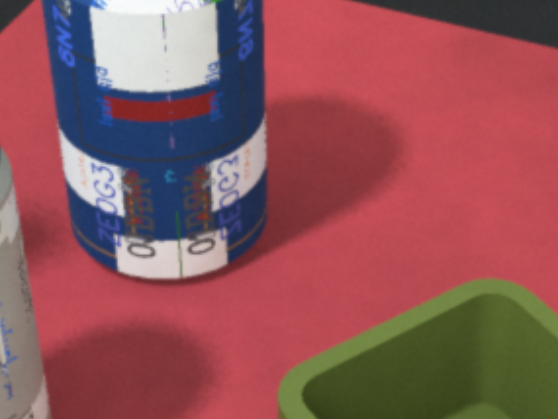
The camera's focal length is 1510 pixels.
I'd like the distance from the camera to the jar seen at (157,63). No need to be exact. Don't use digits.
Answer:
Twenty-two inches.
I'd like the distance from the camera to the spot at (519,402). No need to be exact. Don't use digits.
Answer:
Twenty-one inches.
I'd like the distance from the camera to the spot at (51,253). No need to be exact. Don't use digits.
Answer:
Twenty-five inches.
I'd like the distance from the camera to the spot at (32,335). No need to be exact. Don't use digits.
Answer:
Twenty inches.
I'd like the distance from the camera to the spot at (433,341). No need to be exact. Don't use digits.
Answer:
Twenty-one inches.
